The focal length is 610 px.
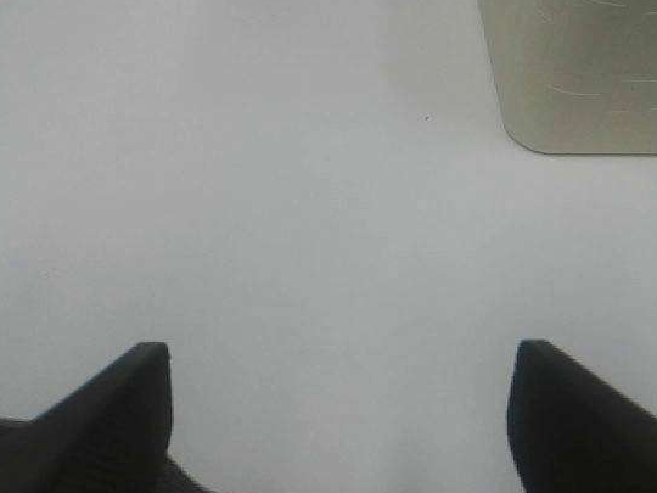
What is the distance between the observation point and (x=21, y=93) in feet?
1.48

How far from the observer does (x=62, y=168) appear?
1.356 ft

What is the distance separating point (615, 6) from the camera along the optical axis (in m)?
0.30

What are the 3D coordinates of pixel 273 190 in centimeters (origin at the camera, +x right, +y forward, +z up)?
(-3.6, 40.0, 3.7)

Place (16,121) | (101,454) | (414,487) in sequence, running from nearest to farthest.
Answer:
1. (101,454)
2. (414,487)
3. (16,121)

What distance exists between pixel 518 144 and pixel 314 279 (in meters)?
0.17

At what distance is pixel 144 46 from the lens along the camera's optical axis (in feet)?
1.55

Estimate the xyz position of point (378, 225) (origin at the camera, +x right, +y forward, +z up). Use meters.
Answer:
(0.032, 0.384, 0.013)

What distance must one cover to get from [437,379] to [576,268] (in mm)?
112

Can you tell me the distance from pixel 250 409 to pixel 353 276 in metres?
0.10

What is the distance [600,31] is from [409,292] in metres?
0.17

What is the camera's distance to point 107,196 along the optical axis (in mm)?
401

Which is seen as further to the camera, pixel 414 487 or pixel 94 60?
pixel 94 60

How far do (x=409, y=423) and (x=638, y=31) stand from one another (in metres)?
0.23

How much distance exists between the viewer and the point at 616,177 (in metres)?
0.40

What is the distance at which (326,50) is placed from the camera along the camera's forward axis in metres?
0.47

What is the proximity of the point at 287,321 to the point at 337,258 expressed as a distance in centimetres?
5.0

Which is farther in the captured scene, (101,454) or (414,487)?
(414,487)

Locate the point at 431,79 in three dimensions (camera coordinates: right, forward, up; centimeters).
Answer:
(7.6, 44.8, 12.4)

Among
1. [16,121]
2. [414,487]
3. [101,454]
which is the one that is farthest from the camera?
[16,121]

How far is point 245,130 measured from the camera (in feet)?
1.40

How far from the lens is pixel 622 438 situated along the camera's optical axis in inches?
3.24

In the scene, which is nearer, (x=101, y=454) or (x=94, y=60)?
(x=101, y=454)
